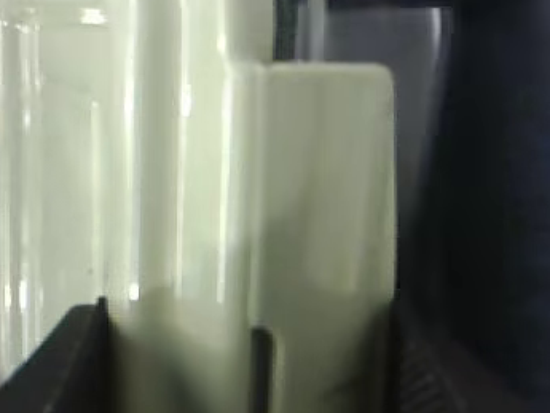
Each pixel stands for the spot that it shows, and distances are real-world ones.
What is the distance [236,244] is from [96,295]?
32 millimetres

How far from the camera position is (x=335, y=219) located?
9.7 centimetres

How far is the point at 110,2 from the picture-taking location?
0.341 ft

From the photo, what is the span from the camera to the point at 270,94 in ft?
0.294

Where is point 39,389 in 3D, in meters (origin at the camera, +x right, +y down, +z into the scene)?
(-0.027, 0.021, 0.088)

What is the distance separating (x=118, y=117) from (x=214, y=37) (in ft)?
0.061

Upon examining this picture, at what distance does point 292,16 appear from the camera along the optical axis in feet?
0.307

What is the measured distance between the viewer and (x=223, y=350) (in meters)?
0.096

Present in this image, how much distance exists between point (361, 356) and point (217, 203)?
2.9 cm

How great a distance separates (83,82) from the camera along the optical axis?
0.119 m

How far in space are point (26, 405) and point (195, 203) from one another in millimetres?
30

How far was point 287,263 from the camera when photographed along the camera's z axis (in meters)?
0.095

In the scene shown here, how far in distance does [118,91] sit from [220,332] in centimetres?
3.4

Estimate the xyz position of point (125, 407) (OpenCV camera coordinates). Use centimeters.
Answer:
(-2.1, 2.8, 10.8)

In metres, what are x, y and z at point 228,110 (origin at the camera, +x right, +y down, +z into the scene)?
(-0.005, -0.011, 0.091)

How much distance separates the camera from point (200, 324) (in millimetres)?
98

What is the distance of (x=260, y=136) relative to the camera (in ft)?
0.296
